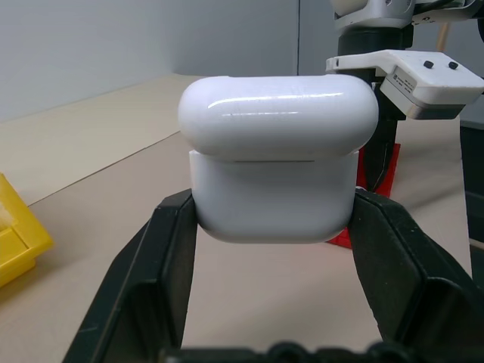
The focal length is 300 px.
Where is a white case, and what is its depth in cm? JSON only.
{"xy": [275, 159], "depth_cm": 7.6}
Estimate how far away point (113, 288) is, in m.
0.060
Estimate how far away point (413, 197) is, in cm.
26.9
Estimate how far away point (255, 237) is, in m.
0.091
